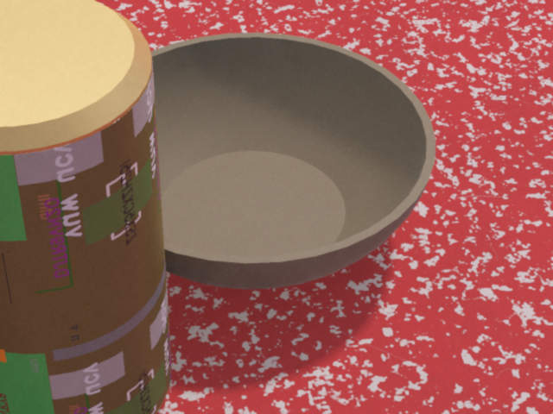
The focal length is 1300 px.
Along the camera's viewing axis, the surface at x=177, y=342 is 40.8 cm out.
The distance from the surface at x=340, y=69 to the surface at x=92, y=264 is 17.1 cm.
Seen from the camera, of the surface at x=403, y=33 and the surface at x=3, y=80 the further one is the surface at x=403, y=33.
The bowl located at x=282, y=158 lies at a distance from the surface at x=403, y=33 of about 10.1 cm.
